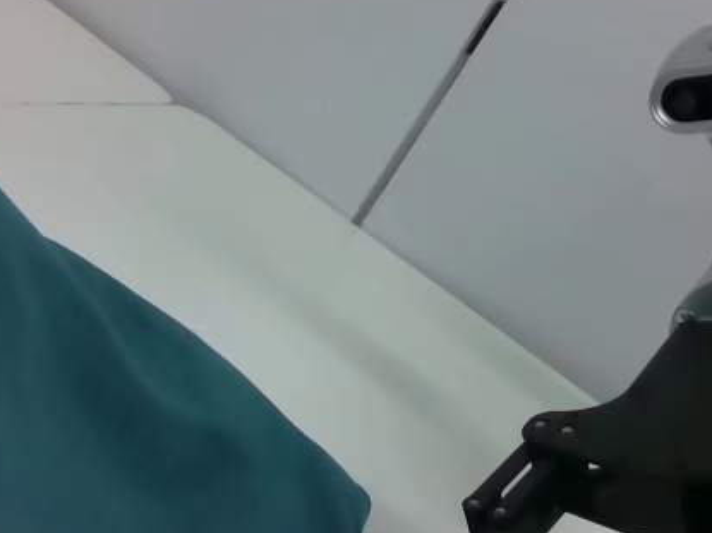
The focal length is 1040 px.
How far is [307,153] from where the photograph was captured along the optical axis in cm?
86.0

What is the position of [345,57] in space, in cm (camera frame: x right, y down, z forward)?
(-0.8, -16.4, 83.2)

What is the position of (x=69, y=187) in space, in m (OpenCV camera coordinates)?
(-0.163, -0.045, 0.589)

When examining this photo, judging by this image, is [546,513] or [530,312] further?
[530,312]

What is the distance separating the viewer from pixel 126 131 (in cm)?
73.1

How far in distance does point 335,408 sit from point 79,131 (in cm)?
27.2

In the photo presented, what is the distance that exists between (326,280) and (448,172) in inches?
6.84

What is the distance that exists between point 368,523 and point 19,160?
28.8 cm

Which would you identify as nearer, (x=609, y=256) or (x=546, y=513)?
(x=546, y=513)

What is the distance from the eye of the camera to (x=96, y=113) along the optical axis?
28.66 inches

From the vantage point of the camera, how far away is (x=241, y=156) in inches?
32.86

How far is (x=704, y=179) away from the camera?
76.7 centimetres

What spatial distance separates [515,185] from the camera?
2.662 ft

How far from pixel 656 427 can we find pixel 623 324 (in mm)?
490

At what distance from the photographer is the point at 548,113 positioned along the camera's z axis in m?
0.791

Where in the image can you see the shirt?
(14,461)

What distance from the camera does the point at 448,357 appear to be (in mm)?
705

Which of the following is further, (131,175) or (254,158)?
(254,158)
